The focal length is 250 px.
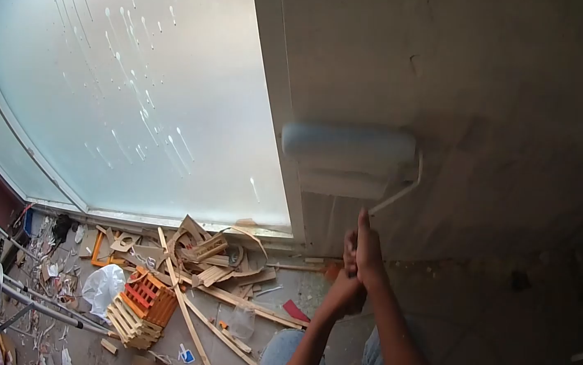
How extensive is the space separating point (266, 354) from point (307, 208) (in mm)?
403

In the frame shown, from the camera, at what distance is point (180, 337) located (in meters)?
0.771

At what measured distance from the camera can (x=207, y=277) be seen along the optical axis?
86.6 cm

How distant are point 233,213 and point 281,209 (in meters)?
0.219

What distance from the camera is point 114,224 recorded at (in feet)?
3.520

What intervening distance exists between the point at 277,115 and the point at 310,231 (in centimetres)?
43.6

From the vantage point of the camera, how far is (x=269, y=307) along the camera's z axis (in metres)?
0.821

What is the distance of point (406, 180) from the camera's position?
1.746 ft

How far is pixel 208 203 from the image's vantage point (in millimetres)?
882

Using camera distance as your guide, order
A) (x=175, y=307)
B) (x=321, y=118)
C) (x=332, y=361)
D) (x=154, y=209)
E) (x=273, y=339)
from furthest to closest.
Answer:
(x=154, y=209) → (x=175, y=307) → (x=332, y=361) → (x=273, y=339) → (x=321, y=118)

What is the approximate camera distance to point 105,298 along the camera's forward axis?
810mm

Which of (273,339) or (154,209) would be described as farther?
(154,209)

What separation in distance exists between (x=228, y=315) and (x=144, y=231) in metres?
0.550

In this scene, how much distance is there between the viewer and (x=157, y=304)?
74.0cm

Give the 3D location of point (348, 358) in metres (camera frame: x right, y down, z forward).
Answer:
(0.195, 0.619, 0.715)

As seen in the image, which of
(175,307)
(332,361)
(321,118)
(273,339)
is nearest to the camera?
(321,118)

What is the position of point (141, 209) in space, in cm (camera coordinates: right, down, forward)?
(-67.3, 10.7, 98.1)

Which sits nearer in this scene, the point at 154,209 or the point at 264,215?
the point at 264,215

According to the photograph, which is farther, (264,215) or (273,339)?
(264,215)

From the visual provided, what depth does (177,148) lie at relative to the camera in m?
0.654

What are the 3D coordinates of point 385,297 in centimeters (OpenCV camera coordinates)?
(15.0, 18.4, 35.6)

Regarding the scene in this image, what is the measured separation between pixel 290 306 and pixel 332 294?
0.503m

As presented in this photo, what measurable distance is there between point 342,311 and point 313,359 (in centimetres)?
10.2
